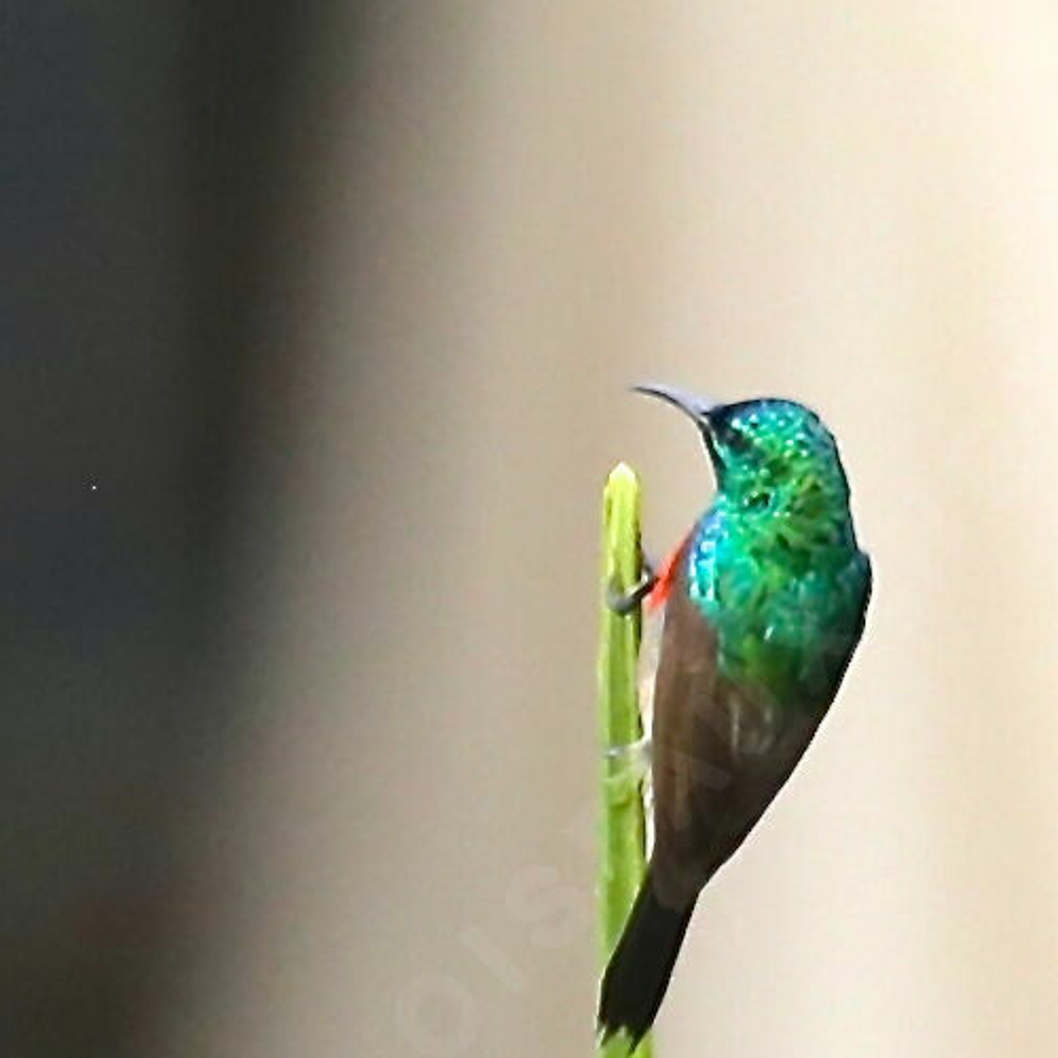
the bird grasp width = 1.3 inches
distance camera to the bird = 12.7 inches
